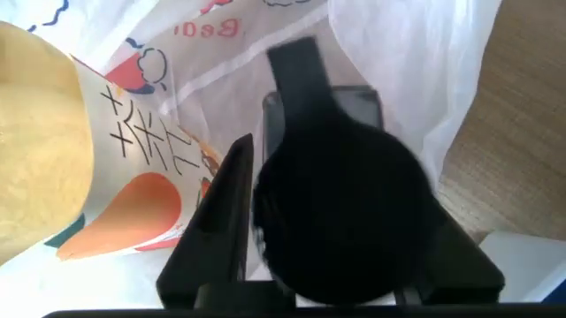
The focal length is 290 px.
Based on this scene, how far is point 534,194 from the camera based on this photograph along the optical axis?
0.489 feet

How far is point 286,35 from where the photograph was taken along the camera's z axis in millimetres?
196

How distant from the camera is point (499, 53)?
0.17 meters

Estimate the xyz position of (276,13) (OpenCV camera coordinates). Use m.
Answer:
(-0.004, -0.099, 0.196)

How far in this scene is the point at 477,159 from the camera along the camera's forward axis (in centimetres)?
15.8

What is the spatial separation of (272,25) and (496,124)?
0.15 m

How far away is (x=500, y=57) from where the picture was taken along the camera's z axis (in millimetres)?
171

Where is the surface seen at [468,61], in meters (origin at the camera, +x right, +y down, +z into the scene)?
(0.112, -0.059, 0.174)

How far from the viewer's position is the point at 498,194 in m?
0.15

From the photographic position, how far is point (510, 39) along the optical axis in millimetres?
172

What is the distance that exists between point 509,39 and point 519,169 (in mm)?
81

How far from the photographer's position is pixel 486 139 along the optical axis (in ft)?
0.52

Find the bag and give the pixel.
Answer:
(399,53)

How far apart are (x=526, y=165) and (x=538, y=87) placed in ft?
0.16
